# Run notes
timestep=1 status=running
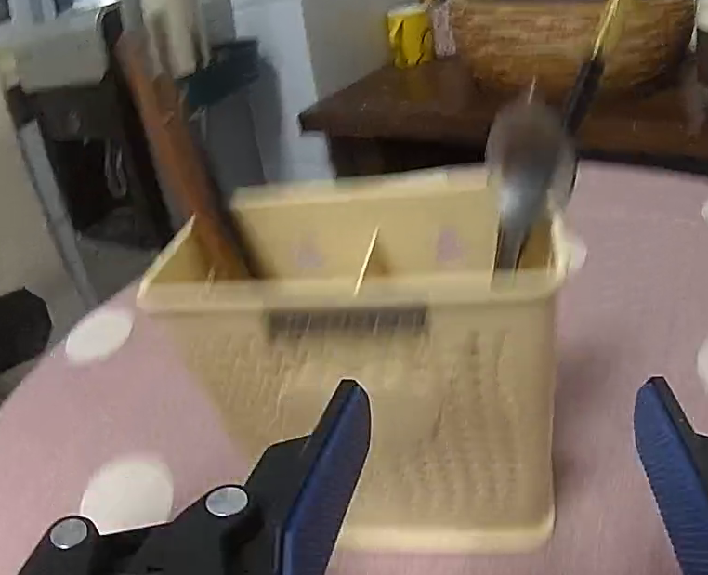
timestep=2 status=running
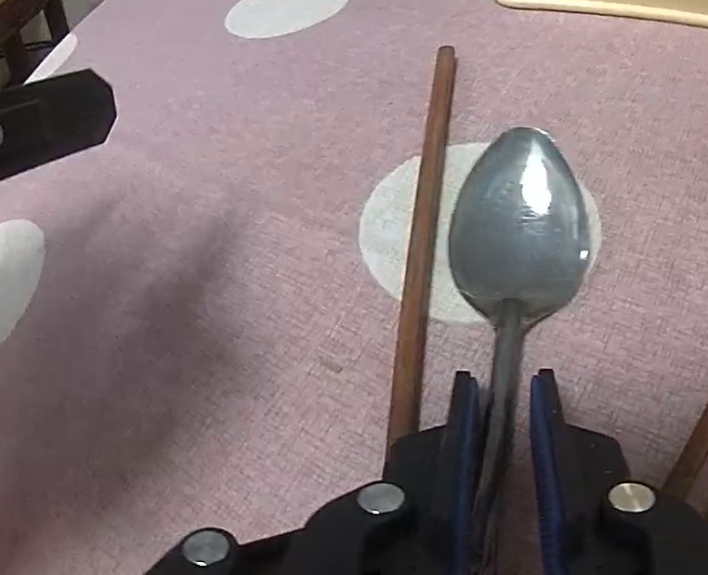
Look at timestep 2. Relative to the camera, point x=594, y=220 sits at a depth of 15.2cm.
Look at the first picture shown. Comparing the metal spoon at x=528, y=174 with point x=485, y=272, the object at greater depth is point x=485, y=272.
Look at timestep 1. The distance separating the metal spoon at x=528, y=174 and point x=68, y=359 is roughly 42.0cm.
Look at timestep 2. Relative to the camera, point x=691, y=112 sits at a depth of 17.0cm.
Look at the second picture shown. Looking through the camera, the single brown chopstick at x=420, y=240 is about 16.0cm away.
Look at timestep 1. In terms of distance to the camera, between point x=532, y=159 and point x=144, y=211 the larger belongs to point x=144, y=211.
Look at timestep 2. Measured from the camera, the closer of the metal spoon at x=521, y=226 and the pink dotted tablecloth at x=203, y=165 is the metal spoon.
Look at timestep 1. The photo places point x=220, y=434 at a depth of 34.5cm.
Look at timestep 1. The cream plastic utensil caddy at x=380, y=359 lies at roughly 17.8cm from the camera.
